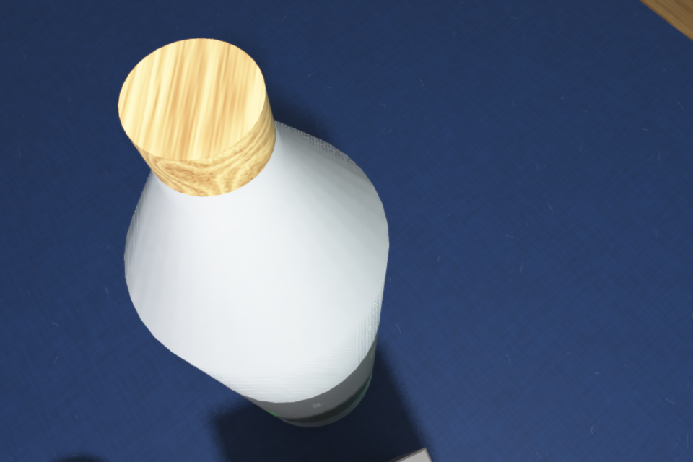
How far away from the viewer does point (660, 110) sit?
1.567ft

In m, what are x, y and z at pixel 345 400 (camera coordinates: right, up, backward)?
(-0.001, -0.093, -0.309)

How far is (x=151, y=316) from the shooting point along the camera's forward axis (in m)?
0.171

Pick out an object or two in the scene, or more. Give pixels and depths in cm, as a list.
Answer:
- bottle (251, 237): 13.8 cm

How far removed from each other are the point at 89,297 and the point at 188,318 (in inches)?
12.01

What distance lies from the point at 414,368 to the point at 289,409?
0.490 ft

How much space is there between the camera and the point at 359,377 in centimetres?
28.0

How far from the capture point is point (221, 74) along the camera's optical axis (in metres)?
0.117

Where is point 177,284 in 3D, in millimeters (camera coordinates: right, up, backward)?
(-46, -14, -152)

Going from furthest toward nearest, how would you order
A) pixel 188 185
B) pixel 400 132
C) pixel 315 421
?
pixel 400 132, pixel 315 421, pixel 188 185

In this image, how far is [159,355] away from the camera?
1.330 feet

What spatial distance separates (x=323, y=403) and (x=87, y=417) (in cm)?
20.8

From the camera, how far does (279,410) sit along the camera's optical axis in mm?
278

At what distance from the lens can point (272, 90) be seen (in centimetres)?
49.4

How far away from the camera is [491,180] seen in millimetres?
455

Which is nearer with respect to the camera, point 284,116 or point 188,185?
point 188,185

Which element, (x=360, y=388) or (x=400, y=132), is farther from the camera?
(x=400, y=132)

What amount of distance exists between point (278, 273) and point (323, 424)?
0.840 ft
